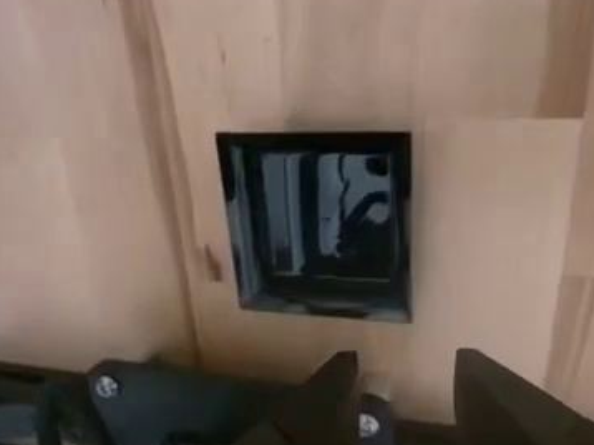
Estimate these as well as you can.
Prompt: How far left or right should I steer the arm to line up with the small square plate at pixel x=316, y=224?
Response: The arm's lateral step to align the jaws with the small square plate at pixel x=316, y=224 is 2.4 cm to the left.

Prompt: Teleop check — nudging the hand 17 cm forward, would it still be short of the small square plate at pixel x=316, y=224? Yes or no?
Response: no

